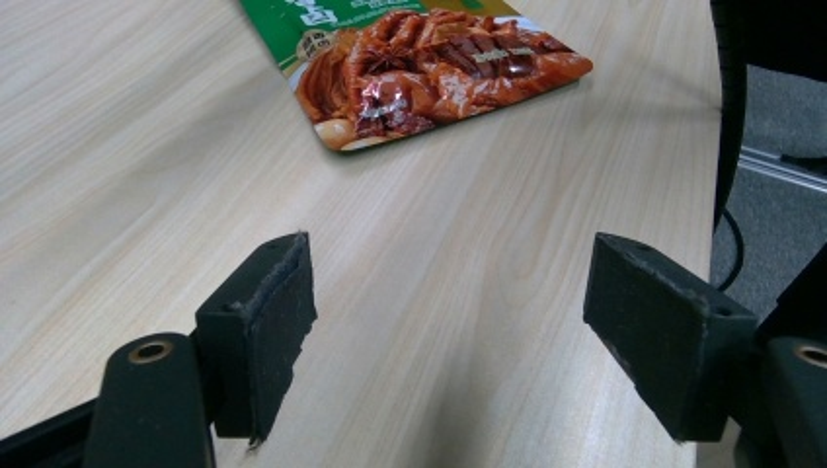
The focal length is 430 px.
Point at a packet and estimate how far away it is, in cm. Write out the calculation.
Position in the image: (396, 67)
Edge pixels: (285, 76), (582, 76)
Size in the image = 582 - 285 = 297 px
Physical size ≈ 16.6 cm
Depth = focal length * physical size / size in the image = 430 * 16.6 / 297 = 24.0 cm
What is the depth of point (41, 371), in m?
0.145
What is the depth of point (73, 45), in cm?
25.8
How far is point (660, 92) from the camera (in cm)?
24.0
